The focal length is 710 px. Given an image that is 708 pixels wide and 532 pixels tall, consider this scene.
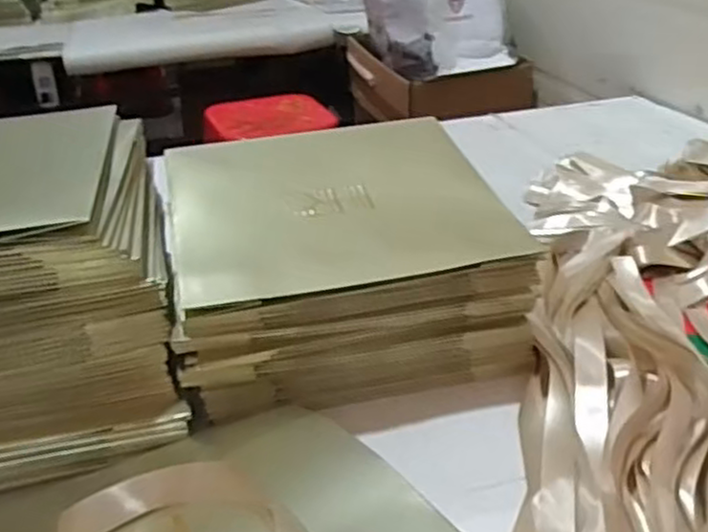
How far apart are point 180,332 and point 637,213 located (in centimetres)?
58.7

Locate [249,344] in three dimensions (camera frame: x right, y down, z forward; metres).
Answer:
(-0.086, 0.065, 0.588)

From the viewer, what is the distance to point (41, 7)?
2.334 meters

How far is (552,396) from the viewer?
0.595 m

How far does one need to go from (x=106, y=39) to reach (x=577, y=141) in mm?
1414

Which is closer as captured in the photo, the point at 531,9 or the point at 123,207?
the point at 123,207

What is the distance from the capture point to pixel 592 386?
0.600 m

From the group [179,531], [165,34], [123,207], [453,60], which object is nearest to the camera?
[179,531]

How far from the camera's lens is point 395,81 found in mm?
1714

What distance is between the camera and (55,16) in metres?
2.305

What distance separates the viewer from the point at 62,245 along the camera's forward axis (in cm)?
52.3

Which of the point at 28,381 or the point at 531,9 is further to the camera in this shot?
the point at 531,9

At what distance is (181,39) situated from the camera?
2133 millimetres

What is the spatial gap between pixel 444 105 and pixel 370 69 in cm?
26.3

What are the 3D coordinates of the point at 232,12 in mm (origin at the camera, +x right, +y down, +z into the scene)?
(-397, -830, 2343)

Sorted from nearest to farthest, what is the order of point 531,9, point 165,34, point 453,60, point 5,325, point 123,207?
point 5,325
point 123,207
point 453,60
point 531,9
point 165,34

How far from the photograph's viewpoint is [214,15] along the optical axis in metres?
2.344

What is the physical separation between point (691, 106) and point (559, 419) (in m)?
0.911

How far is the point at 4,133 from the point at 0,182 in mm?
61

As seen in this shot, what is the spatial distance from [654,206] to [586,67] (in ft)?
2.625

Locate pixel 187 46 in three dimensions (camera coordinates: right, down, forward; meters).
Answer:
(-0.498, -0.655, 2.130)

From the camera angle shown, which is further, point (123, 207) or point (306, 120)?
point (306, 120)

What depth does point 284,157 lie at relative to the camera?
2.311 feet
